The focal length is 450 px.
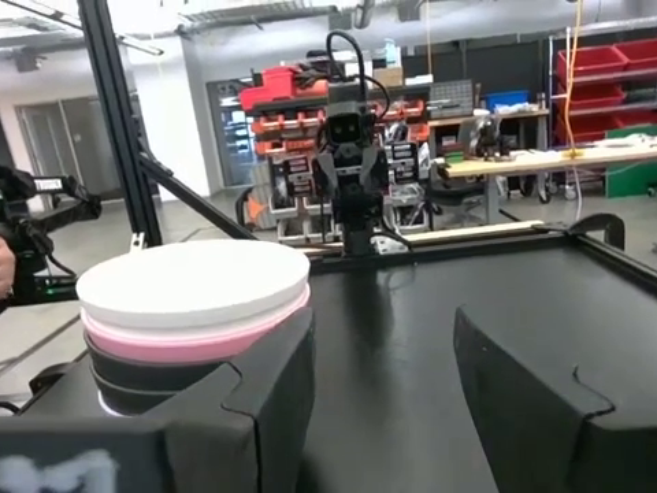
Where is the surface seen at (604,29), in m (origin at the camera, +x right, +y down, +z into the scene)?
(2.589, -2.036, 4.049)

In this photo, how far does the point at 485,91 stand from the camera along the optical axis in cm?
388.9

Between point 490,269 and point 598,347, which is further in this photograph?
point 490,269

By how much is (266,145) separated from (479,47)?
248.1cm

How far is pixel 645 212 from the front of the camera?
138.65 inches

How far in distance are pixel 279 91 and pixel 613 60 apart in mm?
2911

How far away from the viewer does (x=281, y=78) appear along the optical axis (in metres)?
2.42

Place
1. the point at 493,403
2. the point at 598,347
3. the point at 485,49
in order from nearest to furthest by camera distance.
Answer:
the point at 493,403
the point at 598,347
the point at 485,49

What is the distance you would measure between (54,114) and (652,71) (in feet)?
19.29

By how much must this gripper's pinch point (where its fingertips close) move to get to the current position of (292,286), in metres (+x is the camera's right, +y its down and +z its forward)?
(-0.036, 0.006, 0.165)

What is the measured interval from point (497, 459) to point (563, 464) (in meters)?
0.02

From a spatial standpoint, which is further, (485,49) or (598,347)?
(485,49)

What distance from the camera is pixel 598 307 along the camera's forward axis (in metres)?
0.51

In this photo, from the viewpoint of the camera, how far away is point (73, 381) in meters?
0.51

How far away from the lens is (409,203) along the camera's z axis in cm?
248.4

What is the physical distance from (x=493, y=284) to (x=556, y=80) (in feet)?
12.58

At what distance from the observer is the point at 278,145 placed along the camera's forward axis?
2.42 metres

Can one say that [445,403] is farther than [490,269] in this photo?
No

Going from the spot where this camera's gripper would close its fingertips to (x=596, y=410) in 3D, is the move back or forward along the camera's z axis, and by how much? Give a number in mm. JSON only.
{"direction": "back", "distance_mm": 51}

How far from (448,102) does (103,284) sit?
3.46m

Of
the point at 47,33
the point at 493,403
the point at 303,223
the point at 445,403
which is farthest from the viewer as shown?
the point at 47,33

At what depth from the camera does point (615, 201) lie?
12.926ft

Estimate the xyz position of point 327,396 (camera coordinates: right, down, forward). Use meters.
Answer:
(0.000, 0.143, 0.423)

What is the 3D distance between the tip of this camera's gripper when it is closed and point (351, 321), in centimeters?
47.3

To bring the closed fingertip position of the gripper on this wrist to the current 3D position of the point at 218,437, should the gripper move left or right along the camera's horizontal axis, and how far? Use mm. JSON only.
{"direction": "left", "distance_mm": 25}

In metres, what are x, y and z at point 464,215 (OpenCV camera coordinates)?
(0.998, -0.225, 3.215)

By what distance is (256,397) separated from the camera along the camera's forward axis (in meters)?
0.06
